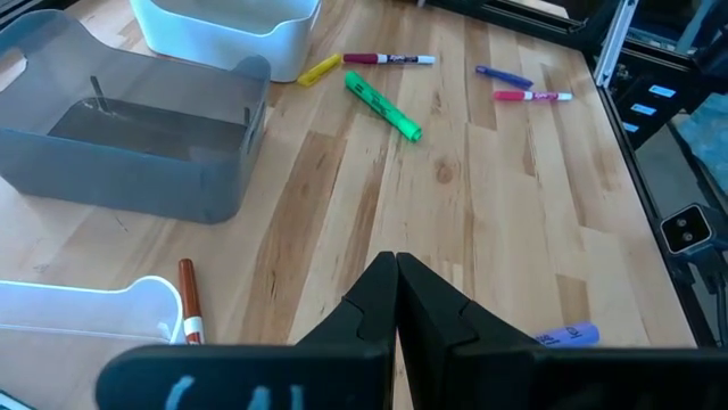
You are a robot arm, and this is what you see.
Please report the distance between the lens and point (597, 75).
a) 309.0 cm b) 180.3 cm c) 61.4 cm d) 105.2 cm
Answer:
c
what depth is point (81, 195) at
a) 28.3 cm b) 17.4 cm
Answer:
a
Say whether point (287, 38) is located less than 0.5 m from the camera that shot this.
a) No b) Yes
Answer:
b
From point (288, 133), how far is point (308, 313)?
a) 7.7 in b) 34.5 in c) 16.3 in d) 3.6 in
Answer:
a
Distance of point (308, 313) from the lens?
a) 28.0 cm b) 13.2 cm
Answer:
a
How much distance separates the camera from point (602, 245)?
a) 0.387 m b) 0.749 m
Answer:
a
